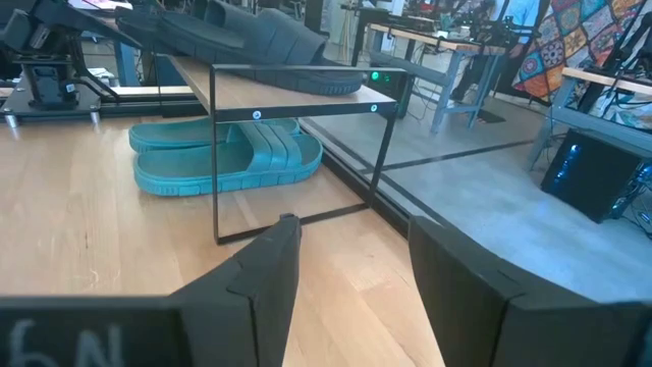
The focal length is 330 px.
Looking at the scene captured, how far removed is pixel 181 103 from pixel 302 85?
0.409m

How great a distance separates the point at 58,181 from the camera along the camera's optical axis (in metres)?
0.401

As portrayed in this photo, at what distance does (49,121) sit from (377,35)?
10.568 ft

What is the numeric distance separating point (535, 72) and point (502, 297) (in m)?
5.530

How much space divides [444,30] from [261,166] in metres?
3.179

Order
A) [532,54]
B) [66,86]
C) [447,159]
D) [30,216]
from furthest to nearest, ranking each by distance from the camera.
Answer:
1. [532,54]
2. [447,159]
3. [66,86]
4. [30,216]

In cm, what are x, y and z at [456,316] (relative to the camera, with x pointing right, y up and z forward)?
(3.1, -3.2, 7.8)

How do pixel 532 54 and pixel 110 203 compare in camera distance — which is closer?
pixel 110 203

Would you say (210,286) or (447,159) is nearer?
(210,286)

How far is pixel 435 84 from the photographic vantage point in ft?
9.998

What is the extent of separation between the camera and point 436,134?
314.8cm

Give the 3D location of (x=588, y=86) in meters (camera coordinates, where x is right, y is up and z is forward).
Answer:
(1.998, 0.721, 2.470)

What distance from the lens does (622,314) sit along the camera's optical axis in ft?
0.130

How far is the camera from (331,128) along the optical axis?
293.6cm

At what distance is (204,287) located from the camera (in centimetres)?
6.2

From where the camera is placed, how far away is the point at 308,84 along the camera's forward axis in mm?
315

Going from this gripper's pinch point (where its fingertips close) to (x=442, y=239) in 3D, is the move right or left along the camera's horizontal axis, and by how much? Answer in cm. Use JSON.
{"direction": "right", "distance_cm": 2.0}

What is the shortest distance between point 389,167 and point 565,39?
11.760 ft

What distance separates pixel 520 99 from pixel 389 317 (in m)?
5.262

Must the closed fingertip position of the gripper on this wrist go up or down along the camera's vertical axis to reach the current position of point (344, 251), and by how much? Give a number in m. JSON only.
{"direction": "down", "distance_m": 0.059}

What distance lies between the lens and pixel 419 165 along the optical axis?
251.7cm

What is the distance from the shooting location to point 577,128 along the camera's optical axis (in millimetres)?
2250

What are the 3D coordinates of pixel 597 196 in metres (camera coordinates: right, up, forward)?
(1.751, -0.097, 2.091)

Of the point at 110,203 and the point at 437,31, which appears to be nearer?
the point at 110,203

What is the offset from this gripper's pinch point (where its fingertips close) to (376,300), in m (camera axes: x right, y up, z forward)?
(0.038, -0.094, 0.201)

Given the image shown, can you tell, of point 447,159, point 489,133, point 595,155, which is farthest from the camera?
point 489,133

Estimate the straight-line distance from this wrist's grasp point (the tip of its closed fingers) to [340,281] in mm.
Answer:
230
